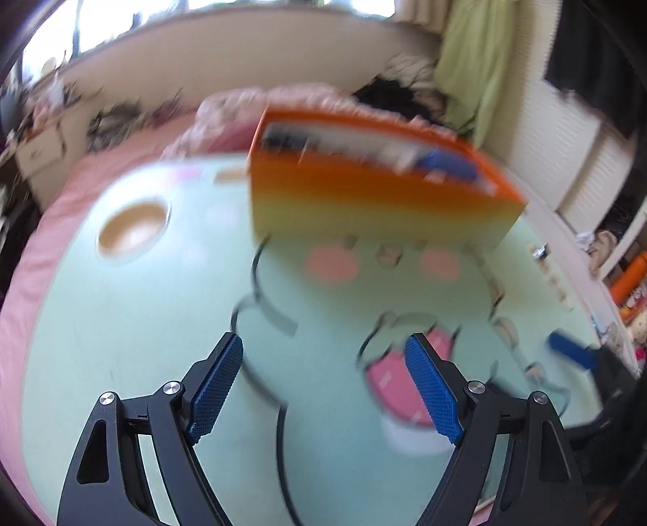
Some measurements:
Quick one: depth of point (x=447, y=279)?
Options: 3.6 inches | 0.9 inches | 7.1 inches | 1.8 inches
7.1 inches
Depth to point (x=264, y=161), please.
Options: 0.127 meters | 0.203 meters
0.127 meters
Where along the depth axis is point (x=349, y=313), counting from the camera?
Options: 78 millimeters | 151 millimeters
151 millimeters
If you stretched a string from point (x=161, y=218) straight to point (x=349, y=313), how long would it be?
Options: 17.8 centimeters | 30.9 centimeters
17.8 centimeters
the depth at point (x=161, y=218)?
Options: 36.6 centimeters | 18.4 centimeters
18.4 centimeters
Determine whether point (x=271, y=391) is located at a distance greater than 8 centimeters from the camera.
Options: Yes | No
Yes
